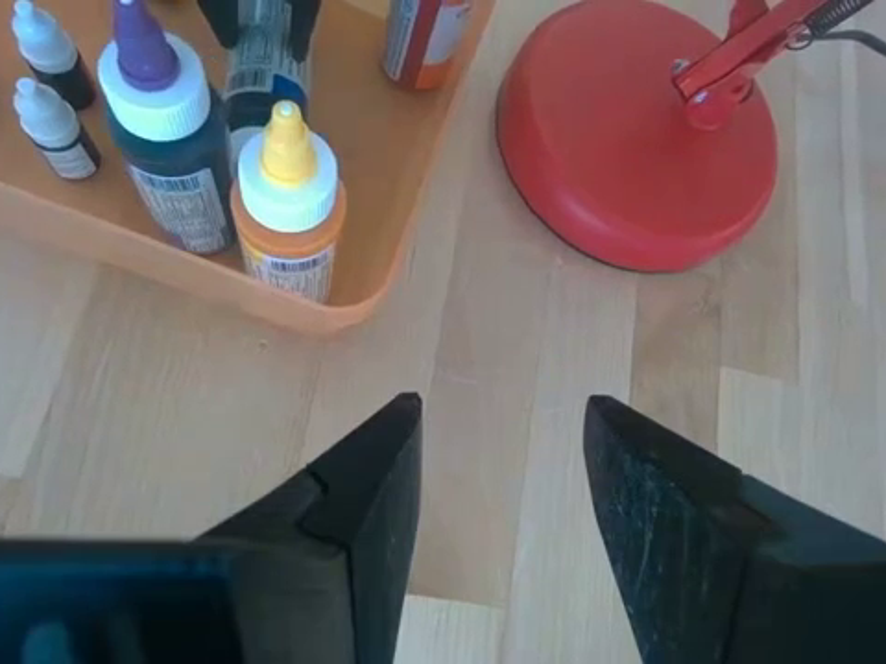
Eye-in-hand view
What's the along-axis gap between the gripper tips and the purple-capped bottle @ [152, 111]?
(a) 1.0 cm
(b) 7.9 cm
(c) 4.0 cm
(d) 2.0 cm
(b) 7.9 cm
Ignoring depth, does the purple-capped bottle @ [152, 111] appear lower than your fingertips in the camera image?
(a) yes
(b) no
(b) no
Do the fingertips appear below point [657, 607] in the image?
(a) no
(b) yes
(a) no
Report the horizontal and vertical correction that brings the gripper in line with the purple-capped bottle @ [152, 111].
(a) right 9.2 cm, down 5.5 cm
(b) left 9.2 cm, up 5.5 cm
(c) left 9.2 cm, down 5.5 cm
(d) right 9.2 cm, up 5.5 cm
(b) left 9.2 cm, up 5.5 cm
